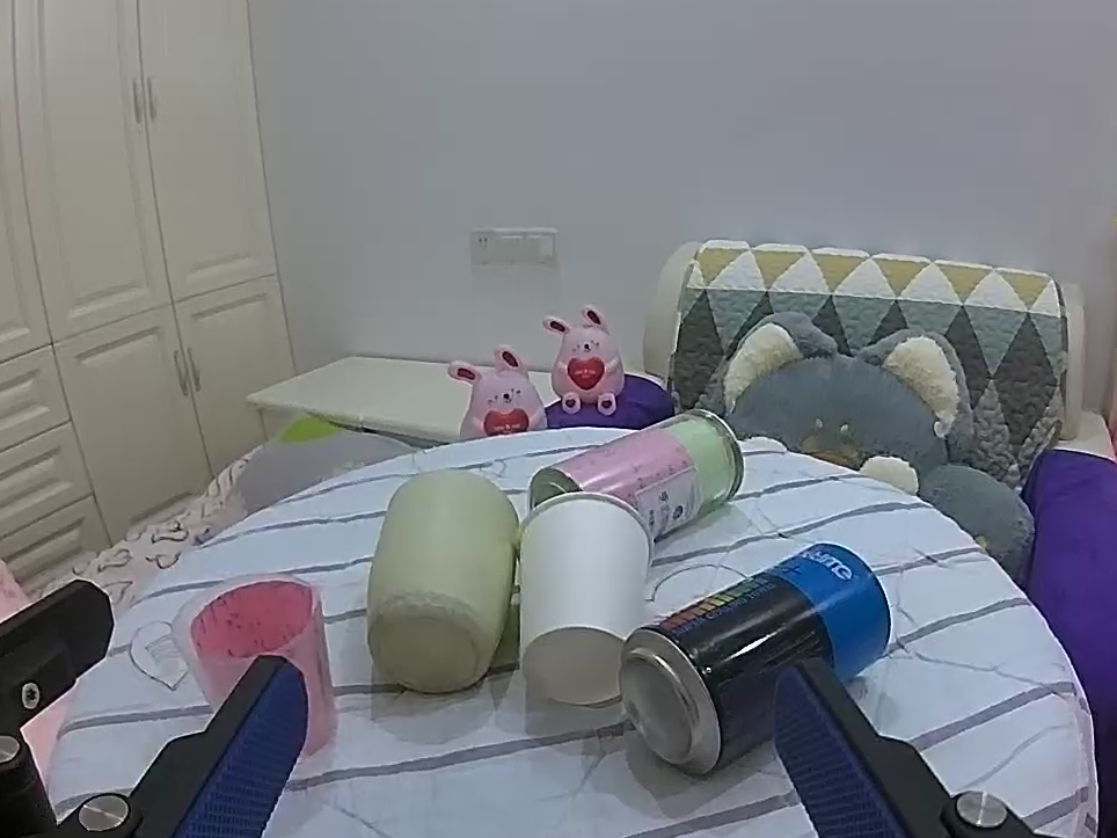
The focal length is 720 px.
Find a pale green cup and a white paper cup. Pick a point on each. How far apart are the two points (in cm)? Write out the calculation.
Pale green cup: pixel (436, 582), depth ≈ 32.8 cm
White paper cup: pixel (584, 594), depth ≈ 31.8 cm
Offset across the image ≈ 6.8 cm
Depth offset = 32.8 − 31.8 = 1.0 cm
Distance = √(offset across the image² + depth offset²) = √(6.8² + 1.0²) = 6.9 cm
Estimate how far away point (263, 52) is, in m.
1.795
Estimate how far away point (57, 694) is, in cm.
11.1
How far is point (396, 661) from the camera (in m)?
0.329
